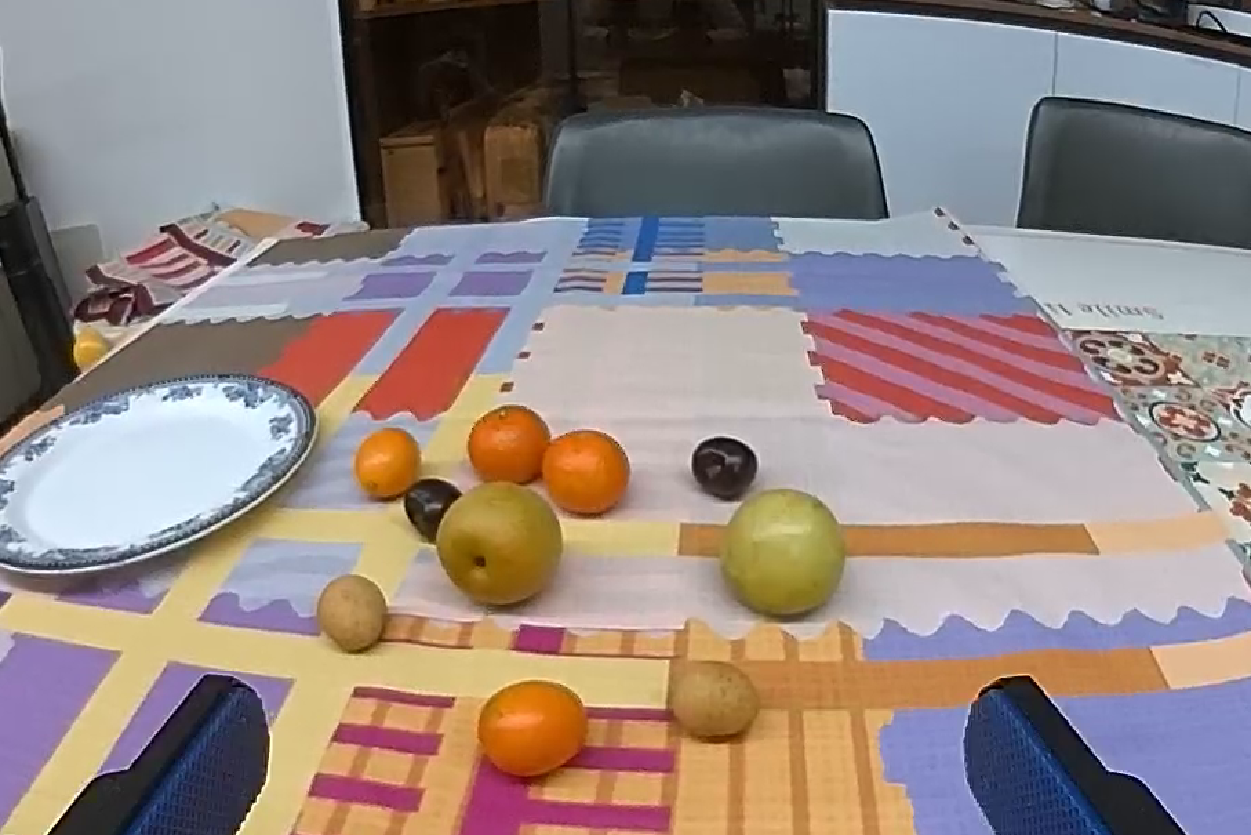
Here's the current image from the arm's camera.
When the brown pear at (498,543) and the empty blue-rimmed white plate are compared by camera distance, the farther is the empty blue-rimmed white plate.
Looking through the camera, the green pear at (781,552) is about 30.7 cm away.
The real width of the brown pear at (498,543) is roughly 4.8 cm.
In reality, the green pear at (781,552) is 4.8 cm wide.
